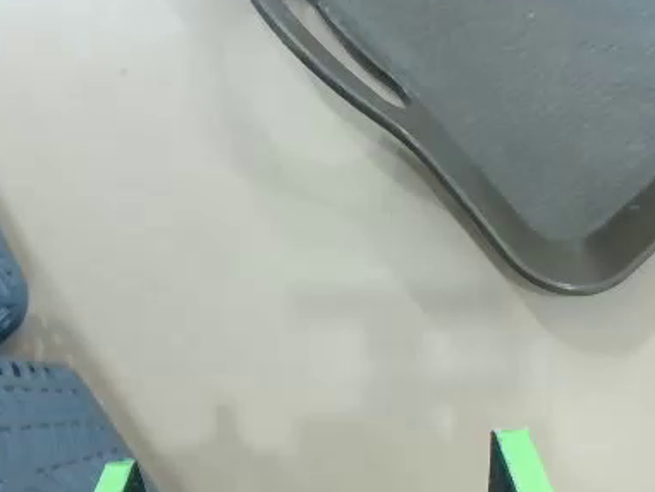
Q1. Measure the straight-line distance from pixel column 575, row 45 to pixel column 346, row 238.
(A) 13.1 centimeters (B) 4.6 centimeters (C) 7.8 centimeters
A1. A

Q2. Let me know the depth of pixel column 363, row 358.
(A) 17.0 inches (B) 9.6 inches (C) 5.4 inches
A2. B

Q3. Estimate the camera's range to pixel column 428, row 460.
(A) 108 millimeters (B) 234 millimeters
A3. B

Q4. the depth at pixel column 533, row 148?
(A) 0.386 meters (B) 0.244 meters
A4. B

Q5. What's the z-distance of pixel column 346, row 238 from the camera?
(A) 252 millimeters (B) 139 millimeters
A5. A

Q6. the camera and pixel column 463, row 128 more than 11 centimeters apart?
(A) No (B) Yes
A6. B

